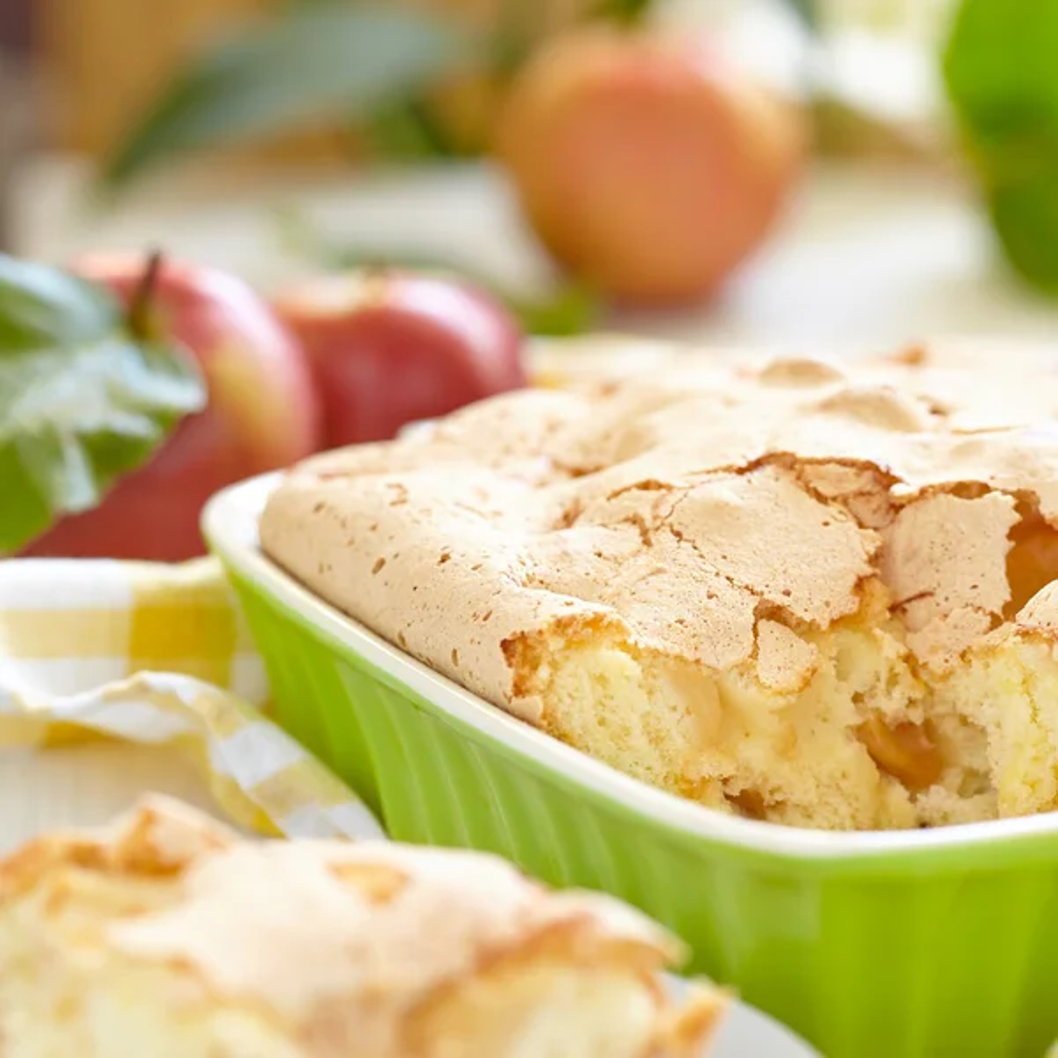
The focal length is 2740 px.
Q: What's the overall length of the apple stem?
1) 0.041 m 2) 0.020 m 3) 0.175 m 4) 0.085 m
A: 2
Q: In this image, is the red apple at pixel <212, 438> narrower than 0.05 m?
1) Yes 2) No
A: 2
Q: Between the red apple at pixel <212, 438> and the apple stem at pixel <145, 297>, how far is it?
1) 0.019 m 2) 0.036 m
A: 2
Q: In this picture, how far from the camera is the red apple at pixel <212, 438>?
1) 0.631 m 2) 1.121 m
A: 1
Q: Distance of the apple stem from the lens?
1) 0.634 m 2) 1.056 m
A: 1
